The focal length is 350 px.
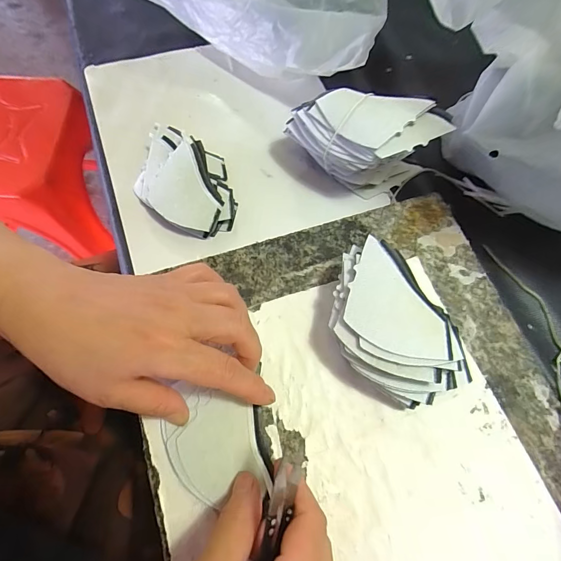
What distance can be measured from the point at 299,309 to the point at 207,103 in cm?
28.2

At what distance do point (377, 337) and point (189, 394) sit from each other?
0.455 ft

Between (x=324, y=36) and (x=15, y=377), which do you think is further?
(x=324, y=36)

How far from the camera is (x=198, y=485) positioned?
0.23m

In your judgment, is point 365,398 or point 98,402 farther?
point 365,398

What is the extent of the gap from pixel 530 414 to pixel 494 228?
6.91 inches

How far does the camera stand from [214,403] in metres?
0.24

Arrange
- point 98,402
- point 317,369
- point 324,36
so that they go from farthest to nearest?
point 324,36, point 317,369, point 98,402

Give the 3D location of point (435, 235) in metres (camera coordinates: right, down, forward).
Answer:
(0.137, -0.040, 0.311)

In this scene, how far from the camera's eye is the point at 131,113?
402 mm

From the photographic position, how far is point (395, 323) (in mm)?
231

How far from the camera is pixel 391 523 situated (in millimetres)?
233

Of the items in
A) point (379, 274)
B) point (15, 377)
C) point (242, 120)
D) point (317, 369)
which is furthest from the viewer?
point (242, 120)

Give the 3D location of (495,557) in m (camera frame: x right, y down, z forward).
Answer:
(0.139, 0.179, 0.227)

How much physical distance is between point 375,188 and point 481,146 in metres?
0.10

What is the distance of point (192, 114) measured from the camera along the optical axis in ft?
1.32

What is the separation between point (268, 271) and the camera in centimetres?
29.7

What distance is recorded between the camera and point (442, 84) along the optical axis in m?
0.44

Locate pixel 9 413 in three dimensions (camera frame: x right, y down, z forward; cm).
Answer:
(-22.4, 11.0, 29.2)

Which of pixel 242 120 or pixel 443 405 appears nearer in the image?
pixel 443 405

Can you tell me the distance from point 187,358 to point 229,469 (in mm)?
89

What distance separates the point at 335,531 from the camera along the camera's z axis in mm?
232

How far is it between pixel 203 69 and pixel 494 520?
0.51m
